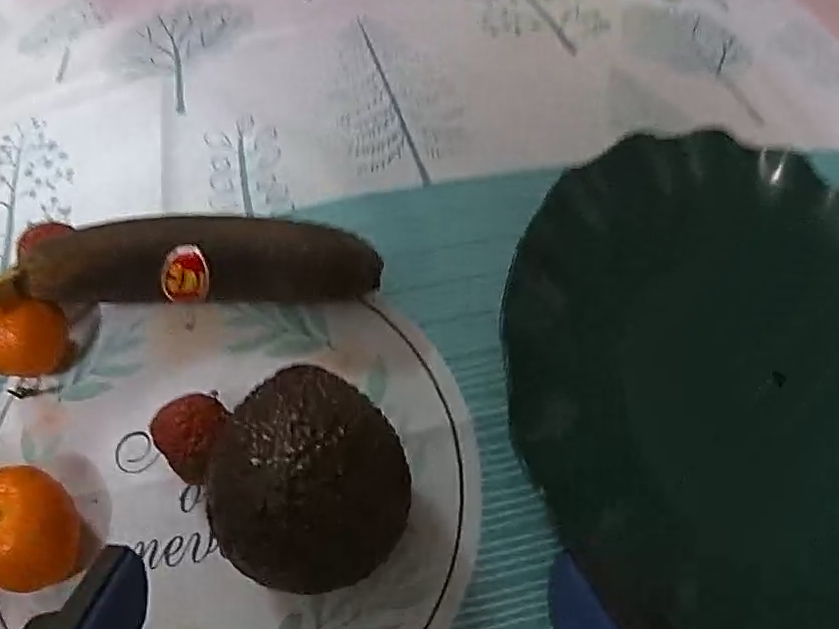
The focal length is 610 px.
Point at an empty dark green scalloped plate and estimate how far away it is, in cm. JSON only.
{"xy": [745, 399], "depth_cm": 20.1}
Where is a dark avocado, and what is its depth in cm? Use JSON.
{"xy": [309, 480], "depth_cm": 16.1}
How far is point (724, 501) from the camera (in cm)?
18.7
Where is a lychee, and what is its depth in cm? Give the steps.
Position in the image: (185, 431)
Edges: (171, 467), (200, 393)
Size in the image = √((200 − 171)² + (467 − 393)²) = 79 px
True size ≈ 2.6 cm
Depth = focal length × true size ÷ size in the image = 610 × 2.6 ÷ 79 = 20.1 cm
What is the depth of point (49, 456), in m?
0.224
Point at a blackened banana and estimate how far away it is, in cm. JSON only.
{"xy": [204, 271], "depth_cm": 22.1}
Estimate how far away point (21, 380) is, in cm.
23.9
